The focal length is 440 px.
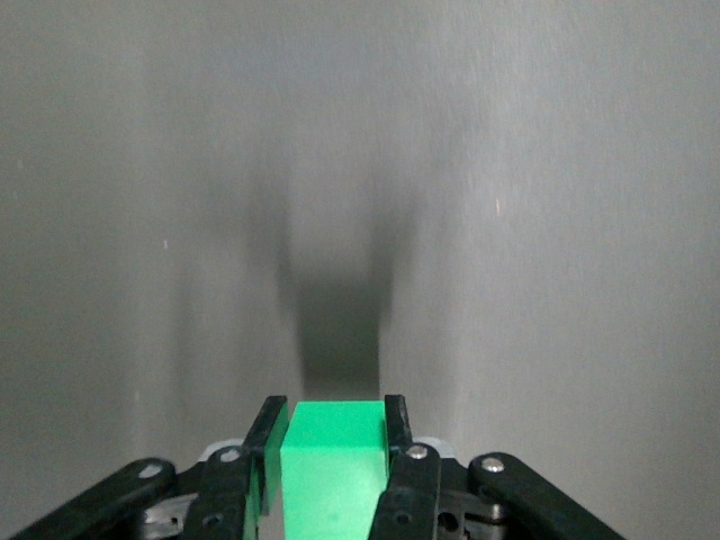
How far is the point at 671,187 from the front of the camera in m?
0.17

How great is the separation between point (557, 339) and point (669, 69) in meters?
0.12

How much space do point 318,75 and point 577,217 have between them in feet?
0.40

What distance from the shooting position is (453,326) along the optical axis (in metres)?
0.19

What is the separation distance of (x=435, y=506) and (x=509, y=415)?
0.390ft

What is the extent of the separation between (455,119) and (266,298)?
4.32 inches

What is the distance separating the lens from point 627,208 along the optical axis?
177mm

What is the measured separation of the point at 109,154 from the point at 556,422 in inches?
9.02

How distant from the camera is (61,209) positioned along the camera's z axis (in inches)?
7.53

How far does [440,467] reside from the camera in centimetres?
11.5

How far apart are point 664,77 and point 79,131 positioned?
239 millimetres

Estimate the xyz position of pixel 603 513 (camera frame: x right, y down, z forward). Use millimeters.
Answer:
(112, 112, 202)

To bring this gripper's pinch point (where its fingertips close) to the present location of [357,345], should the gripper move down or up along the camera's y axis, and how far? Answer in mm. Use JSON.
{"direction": "up", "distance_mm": 31}

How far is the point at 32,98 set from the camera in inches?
7.22

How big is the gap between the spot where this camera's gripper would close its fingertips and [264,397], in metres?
0.05

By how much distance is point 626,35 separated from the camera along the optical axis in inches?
6.53

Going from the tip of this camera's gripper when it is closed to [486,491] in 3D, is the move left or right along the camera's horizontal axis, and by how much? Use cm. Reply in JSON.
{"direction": "right", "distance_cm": 4.0}

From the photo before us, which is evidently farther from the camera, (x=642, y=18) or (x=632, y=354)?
(x=632, y=354)

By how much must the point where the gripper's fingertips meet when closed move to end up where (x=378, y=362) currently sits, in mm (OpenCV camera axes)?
(17, -23, 31)

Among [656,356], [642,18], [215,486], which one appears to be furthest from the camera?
[656,356]

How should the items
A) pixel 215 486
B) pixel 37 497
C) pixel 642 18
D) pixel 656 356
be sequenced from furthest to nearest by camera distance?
pixel 37 497 → pixel 656 356 → pixel 642 18 → pixel 215 486

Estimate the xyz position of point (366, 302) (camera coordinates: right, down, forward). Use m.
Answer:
(0.001, 0.012, 0.191)

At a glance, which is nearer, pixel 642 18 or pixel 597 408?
pixel 642 18

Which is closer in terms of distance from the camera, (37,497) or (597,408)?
(597,408)

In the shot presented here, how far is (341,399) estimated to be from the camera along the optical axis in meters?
0.20

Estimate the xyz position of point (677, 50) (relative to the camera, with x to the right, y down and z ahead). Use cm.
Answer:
(12.0, -8.6, 16.6)

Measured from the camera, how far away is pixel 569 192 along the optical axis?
178 mm
